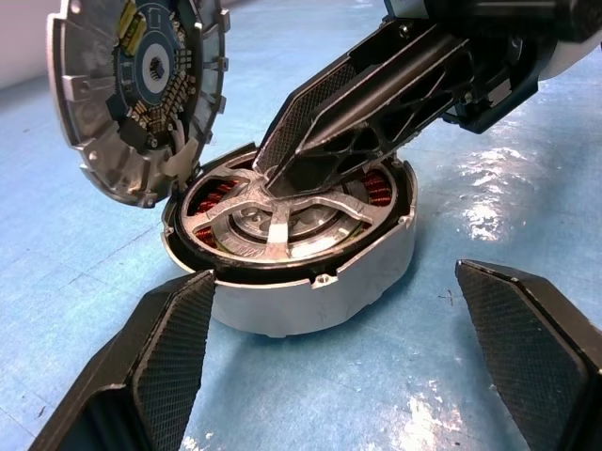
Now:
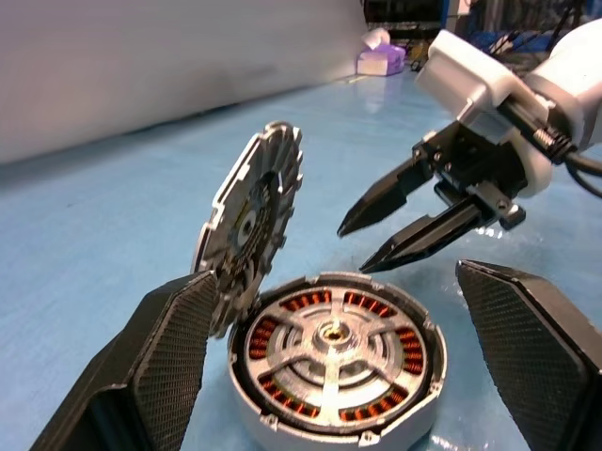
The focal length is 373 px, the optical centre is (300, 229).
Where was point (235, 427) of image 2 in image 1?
hidden
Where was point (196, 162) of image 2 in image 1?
hidden
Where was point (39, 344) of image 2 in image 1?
out of view
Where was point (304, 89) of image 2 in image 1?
out of view
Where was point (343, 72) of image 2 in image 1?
out of view
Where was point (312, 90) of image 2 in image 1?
out of view
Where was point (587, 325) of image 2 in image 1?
on the gripper
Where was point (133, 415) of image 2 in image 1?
on the gripper
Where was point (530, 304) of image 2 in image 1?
on the gripper
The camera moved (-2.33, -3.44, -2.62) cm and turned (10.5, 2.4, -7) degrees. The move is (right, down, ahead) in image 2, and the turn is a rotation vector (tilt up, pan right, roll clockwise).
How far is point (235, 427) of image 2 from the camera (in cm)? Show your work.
In image 1: hidden, so can't triangulate
Depth ≈ 16.6 cm
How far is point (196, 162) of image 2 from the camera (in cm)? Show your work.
In image 1: hidden, so can't triangulate
Depth ≈ 44.0 cm
